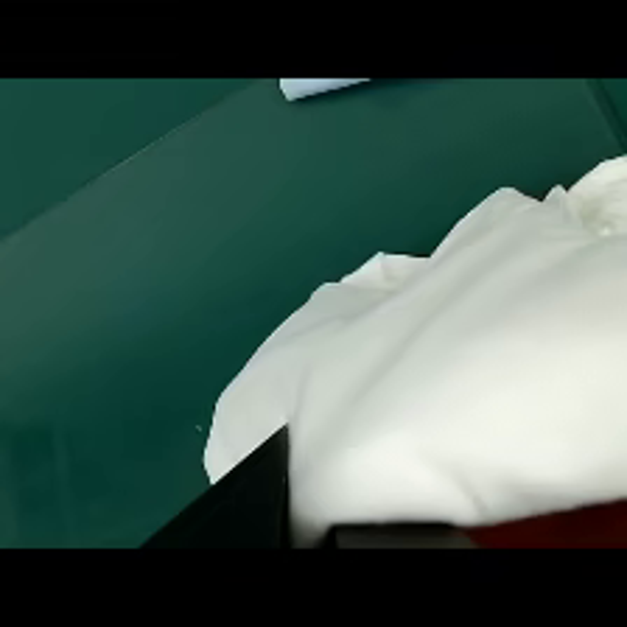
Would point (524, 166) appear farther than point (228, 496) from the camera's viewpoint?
Yes

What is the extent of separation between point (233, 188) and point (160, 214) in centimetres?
6.9

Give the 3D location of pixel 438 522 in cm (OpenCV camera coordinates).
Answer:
(2.8, 3.0, 10.9)

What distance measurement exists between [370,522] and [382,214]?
0.378 meters

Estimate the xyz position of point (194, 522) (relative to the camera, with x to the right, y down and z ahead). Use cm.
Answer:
(-1.3, 3.0, 11.1)

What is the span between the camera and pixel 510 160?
1.419ft

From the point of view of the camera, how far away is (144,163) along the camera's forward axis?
56.4cm

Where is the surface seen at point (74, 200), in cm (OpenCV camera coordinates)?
(-18.2, -13.7, 59.1)

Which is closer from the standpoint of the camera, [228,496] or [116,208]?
[228,496]

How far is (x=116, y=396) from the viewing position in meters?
0.517

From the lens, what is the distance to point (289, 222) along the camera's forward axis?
49.2cm

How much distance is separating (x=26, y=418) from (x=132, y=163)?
0.791 feet

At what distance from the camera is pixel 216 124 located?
54.0 centimetres

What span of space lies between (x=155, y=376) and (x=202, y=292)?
0.076 metres

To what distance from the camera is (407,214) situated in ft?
1.487

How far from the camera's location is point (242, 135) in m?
0.528

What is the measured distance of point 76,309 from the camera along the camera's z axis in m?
0.557

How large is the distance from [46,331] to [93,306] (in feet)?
0.174

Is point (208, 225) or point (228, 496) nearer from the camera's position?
point (228, 496)

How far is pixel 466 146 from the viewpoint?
1.466 ft

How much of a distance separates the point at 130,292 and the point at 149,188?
3.70 inches
